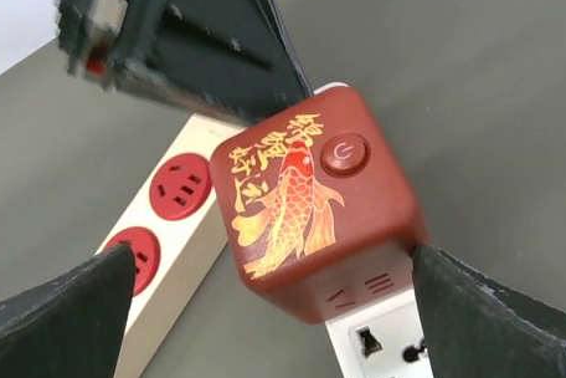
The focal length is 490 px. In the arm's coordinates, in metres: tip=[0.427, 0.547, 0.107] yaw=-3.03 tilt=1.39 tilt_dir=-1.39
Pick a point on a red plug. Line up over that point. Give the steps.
Red plug: pixel (319, 205)
Where the gripper would land: (273, 256)
Gap right in the image: about 0.018 m
Gap up in the image: about 0.009 m
Image right, in the arm's axes = (cos(yaw), sin(yaw)) = (cos(-3.03), sin(-3.03)) = (-0.994, -0.111)
Image up, in the arm's axes = (-sin(yaw), cos(yaw)) = (0.111, -0.994)
Move = gap right * image right + gap up * image up = 0.018 * (-0.994, -0.111) + 0.009 * (0.111, -0.994) = (-0.017, -0.011) m
New position = tip + move = (0.427, 0.547) + (-0.017, -0.011) = (0.410, 0.536) m
Distance to move = sqrt((-0.017)^2 + (-0.011)^2) = 0.02025 m
Lined up before moving (within 0.02 m)? 0.02025 >= 0.02, so no
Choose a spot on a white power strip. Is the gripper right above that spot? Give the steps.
White power strip: pixel (190, 245)
Where the gripper would land: (273, 256)
Gap right in the image: about -0.065 m
Gap up in the image: about 0.036 m
Image right, in the arm's axes = (cos(yaw), sin(yaw)) = (cos(-3.03), sin(-3.03)) = (-0.994, -0.111)
Image up, in the arm's axes = (-sin(yaw), cos(yaw)) = (0.111, -0.994)
Move = gap right * image right + gap up * image up = -0.065 * (-0.994, -0.111) + 0.036 * (0.111, -0.994) = (0.069, -0.029) m
New position = tip + move = (0.427, 0.547) + (0.069, -0.029) = (0.496, 0.518) m
Distance to move = sqrt(0.069^2 + (-0.029)^2) = 0.075 m
Lined up (within 0.02 m)? 0.075 >= 0.02, so no
